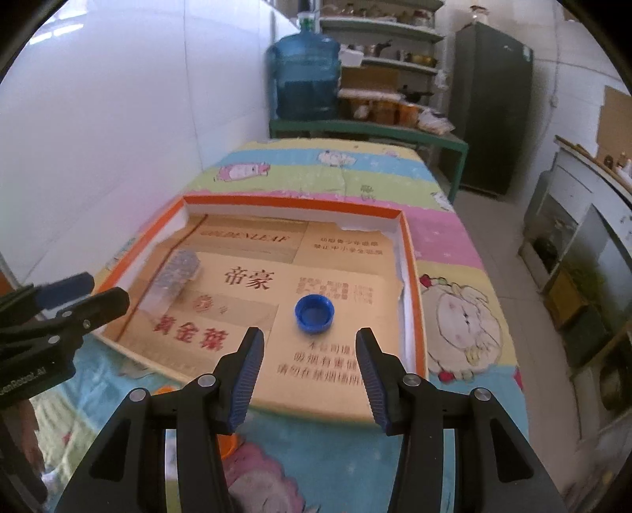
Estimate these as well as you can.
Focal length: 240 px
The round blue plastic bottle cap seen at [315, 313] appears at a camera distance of 7.6 inches.
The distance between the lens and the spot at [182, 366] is 6.4 inches.
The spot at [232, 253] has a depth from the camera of 10.2 inches.
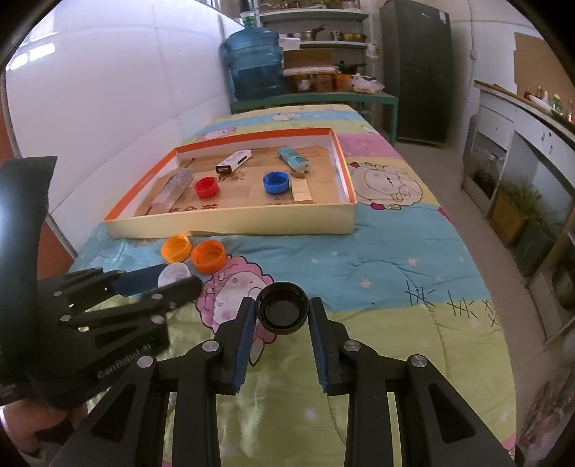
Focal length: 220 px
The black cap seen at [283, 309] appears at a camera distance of 4.8 inches.
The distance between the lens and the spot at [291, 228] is 7.7 inches.
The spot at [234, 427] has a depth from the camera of 3.7 inches.
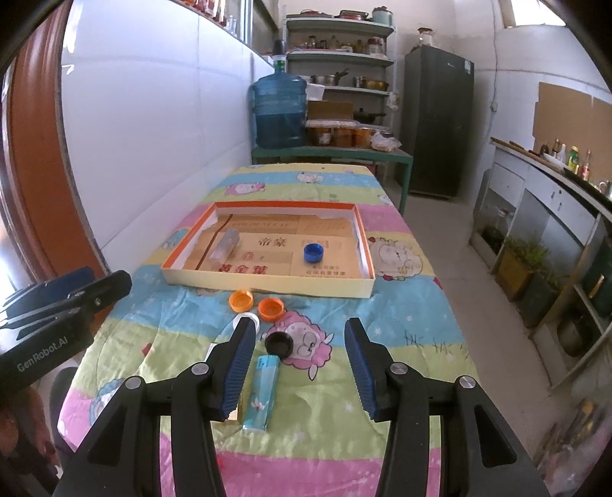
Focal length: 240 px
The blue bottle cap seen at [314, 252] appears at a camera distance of 14.6 inches.
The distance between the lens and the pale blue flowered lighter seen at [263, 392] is 7.6 inches.
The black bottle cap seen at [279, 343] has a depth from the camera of 9.5 inches.
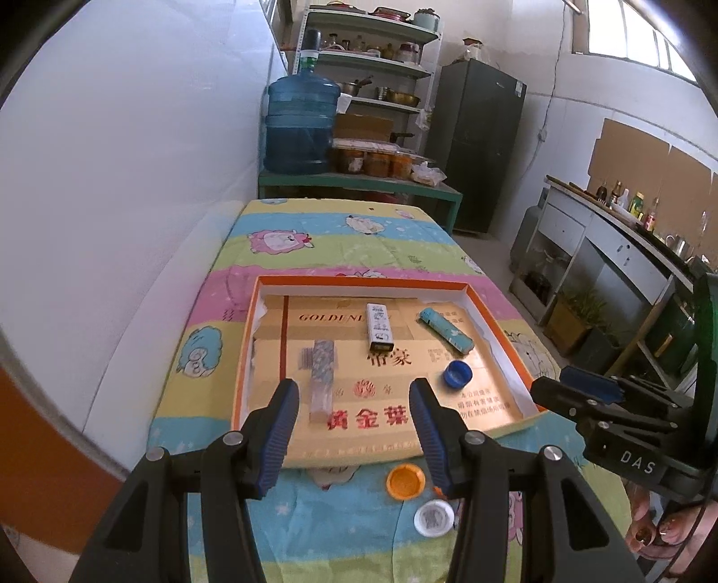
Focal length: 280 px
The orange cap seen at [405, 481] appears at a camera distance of 7.5 inches.
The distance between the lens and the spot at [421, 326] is 13.5 inches.
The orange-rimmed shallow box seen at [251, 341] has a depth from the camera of 10.8 inches.
